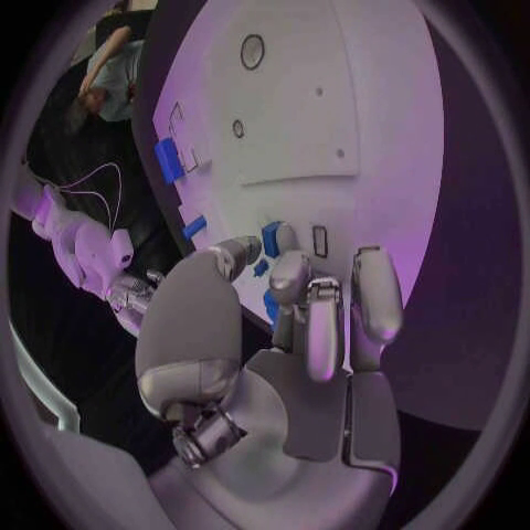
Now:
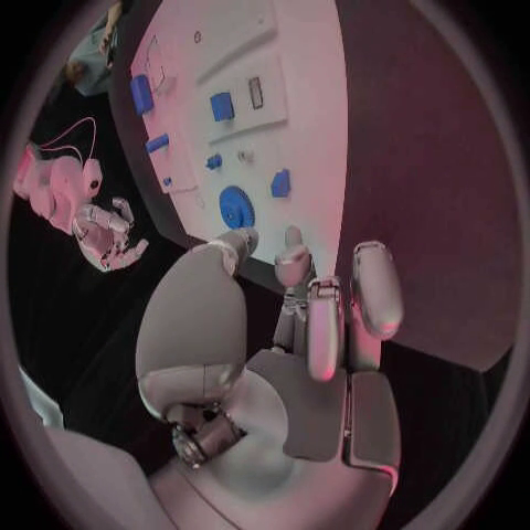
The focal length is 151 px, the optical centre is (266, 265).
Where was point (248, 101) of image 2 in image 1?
[310, 242]
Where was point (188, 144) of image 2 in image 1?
[229, 235]
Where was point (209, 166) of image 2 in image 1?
[256, 274]
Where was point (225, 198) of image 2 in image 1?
[271, 299]
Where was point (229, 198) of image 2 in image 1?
[275, 301]
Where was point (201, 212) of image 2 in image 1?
[240, 287]
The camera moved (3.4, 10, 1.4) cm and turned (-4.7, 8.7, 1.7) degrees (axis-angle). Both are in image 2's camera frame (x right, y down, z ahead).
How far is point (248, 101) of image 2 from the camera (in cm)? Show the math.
In image 1: (310, 242)
Lens distortion: too large to triangulate
Depth ≈ 11.1 cm
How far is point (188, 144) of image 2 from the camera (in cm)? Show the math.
In image 1: (229, 235)
Lens distortion: too large to triangulate
Depth ≈ 18.5 cm
